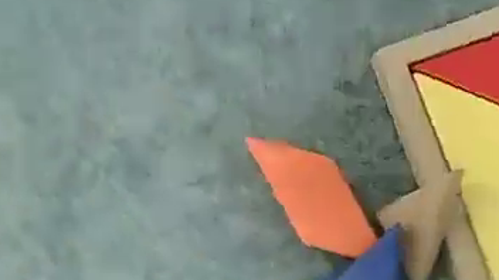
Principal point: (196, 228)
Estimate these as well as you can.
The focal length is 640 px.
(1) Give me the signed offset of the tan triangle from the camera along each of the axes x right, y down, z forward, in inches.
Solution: [3.3, -0.1, 9.0]
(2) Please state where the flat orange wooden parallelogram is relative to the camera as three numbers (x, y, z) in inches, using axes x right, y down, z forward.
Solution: [1.8, -0.5, 9.6]
